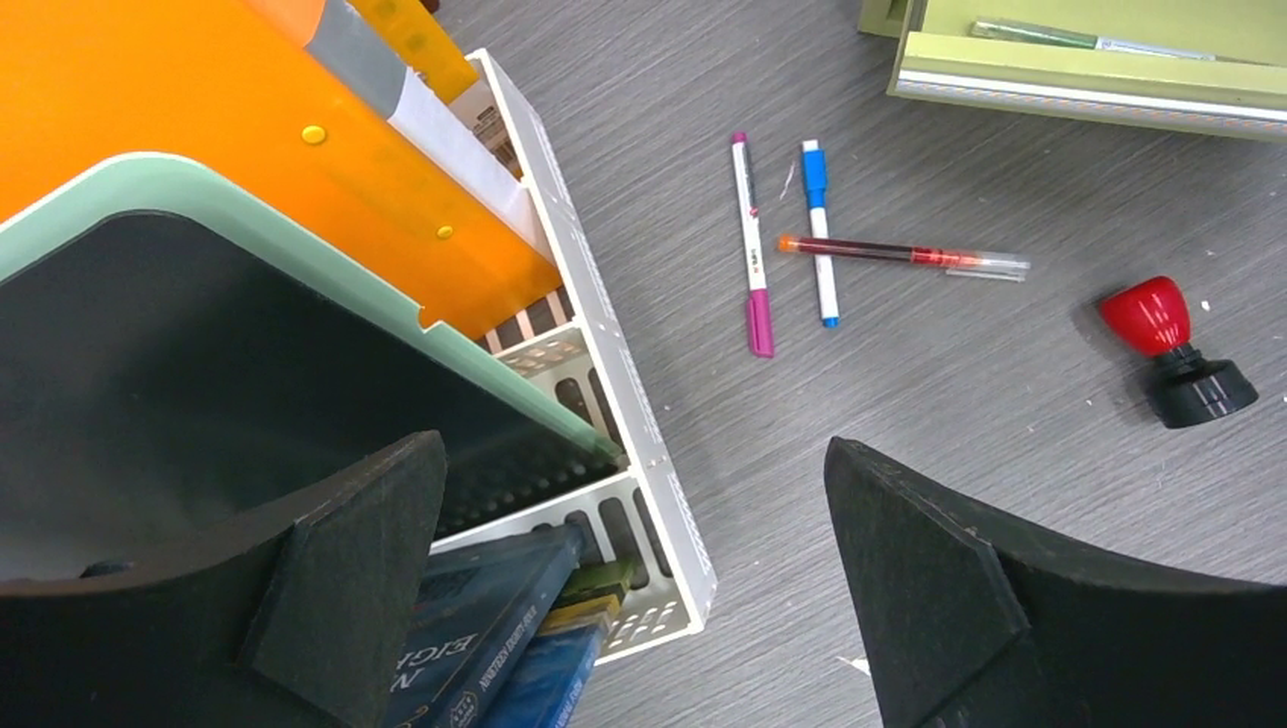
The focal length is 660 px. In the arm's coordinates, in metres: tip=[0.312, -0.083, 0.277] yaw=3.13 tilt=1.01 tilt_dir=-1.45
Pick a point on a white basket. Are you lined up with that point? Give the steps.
White basket: at (645, 484)
Going straight down, the gripper lands at: (719, 445)
Gap right in the picture ≈ -0.030 m
Gap up in the picture ≈ -0.019 m
Picture right, in the arm's axes = (cos(yaw), sin(yaw)) = (cos(3.13), sin(3.13)) = (-1.000, 0.012)
Picture up, in the arm's axes = (-sin(yaw), cos(yaw)) = (-0.012, -1.000)
Move = gap right × picture right + gap up × picture up = -0.030 × (-1.000, 0.012) + (-0.019) × (-0.012, -1.000) = (0.030, 0.019) m
Target = tip + move = (0.312, -0.083) + (0.030, 0.019) = (0.342, -0.064) m
Distance to move = √(0.030² + 0.019²) = 0.036 m
Lined up (within 0.02 m)? 0.036 ≥ 0.02, so no
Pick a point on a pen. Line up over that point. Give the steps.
Pen: at (758, 304)
Going straight down, the gripper lands at: (719, 445)
Gap right in the picture ≈ 0.025 m
Gap up in the picture ≈ 0.085 m
Picture right, in the arm's axes = (cos(yaw), sin(yaw)) = (cos(3.13), sin(3.13)) = (-1.000, 0.012)
Picture up, in the arm's axes = (-sin(yaw), cos(yaw)) = (-0.012, -1.000)
Move = gap right × picture right + gap up × picture up = 0.025 × (-1.000, 0.012) + 0.085 × (-0.012, -1.000) = (-0.026, -0.085) m
Target = tip + move = (0.312, -0.083) + (-0.026, -0.085) = (0.286, -0.168) m
Distance to move = √((-0.026)² + (-0.085)²) = 0.089 m
Already lined up (within 0.02 m)? 0.089 ≥ 0.02, so no
